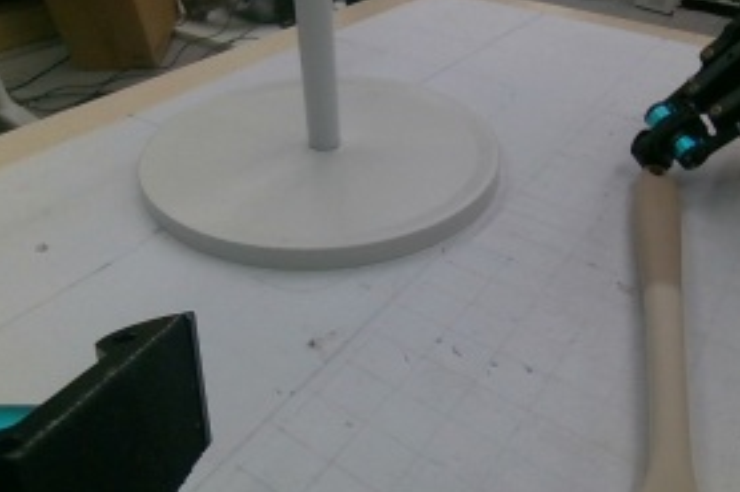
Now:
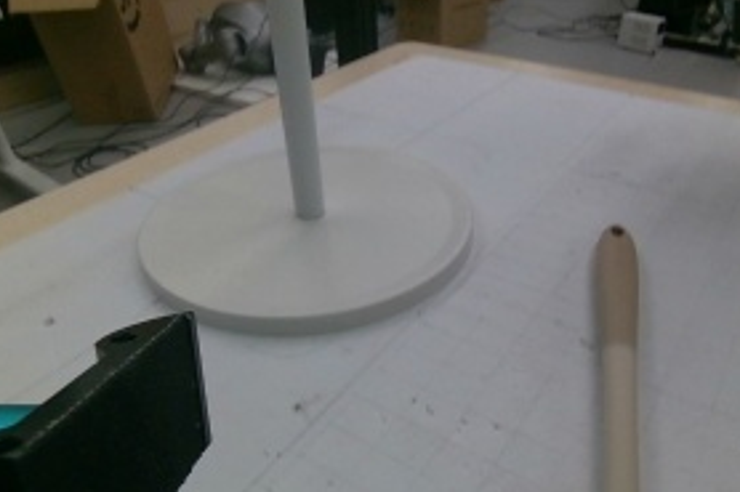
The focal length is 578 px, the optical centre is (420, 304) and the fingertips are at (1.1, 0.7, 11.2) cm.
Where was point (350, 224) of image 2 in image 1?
[367, 157]
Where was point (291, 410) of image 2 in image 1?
[305, 347]
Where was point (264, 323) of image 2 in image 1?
[275, 254]
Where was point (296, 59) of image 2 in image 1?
out of view
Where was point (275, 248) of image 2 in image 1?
[286, 180]
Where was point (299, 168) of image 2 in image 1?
[314, 98]
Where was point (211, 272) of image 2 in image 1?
[217, 202]
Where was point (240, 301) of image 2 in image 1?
[249, 232]
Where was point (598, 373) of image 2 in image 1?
[638, 318]
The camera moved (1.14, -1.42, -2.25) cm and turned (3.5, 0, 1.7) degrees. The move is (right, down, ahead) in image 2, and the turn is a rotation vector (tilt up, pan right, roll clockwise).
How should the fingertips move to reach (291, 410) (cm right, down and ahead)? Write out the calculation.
Same point in image 1: (305, 347)
Lens distortion: small
Corrected for the turn = (305, 347) rotated by (-3.5, 0, -1.7) degrees = (306, 386)
Disparity in y = 386 - 410 = -24 px
Pixels from centre = 386 - 304 = 82 px
Depth = (focal length * move down - pixels from centre * move ahead) / disparity = (578 * (-1.42) - 82 * (-2.25)) / (-24) = (-820.76 - (-184.5)) / (-24) = -636.26 / (-24) = 26.5 cm
Right of the camera = (x - centre x) * depth / focal length = (291 - 420) * 26.5 / 578 = -5.9 cm
Down from the camera = (y - centre y) * depth / focal length = (410 - 304) * 26.5 / 578 = 4.9 cm
Offset = (right, down, depth) - fingertips = (-5.9, 4.9, 26.5) - (1.1, 0.7, 11.2) = (-7.0, 4.2, 15.3) cm
Between the fingers? no
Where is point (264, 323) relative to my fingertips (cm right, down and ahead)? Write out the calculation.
Same point in image 1: (275, 254)
Lens distortion: small
Corrected for the turn = (275, 254) rotated by (-3.5, 0, -1.7) degrees = (275, 294)
Disparity in y = 294 - 323 = -29 px
Pixels from centre = 294 - 304 = -10 px
Depth = (focal length * move down - pixels from centre * move ahead) / disparity = (578 * (-1.42) - (-10) * (-2.25)) / (-29) = (-820.76 - 22.5) / (-29) = -843.26 / (-29) = 29.1 cm
Right of the camera = (x - centre x) * depth / focal length = (264 - 420) * 29.1 / 578 = -7.9 cm
Down from the camera = (y - centre y) * depth / focal length = (323 - 304) * 29.1 / 578 = 1.0 cm
Offset = (right, down, depth) - fingertips = (-7.9, 1.0, 29.1) - (1.1, 0.7, 11.2) = (-9.0, 0.3, 17.9) cm
Between the fingers? no
